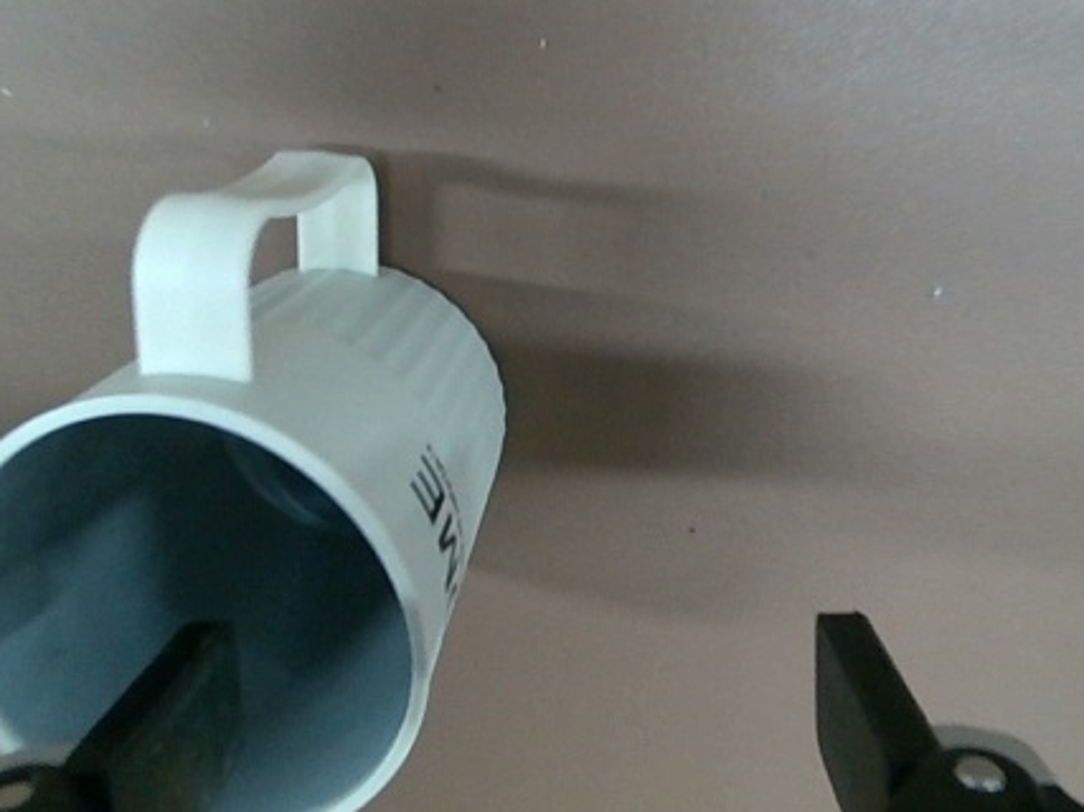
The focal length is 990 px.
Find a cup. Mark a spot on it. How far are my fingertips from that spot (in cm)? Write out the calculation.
Where the fingertips would meet: pixel (530, 630), depth ≈ 16.4 cm
Cup: pixel (303, 523), depth ≈ 24.2 cm
Ahead = object depth − fingertip depth = 24.2 − 16.4 = 7.8 cm
Right of the fingertips ≈ -6.1 cm
Down from the fingertips ≈ 0.2 cm
Total distance = √(ahead² + right² + down²) = √(7.8² + (-6.1)² + 0.2²) = 9.9 cm
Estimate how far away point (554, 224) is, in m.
0.235
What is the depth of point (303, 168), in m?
0.214
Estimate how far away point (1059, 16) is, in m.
0.215
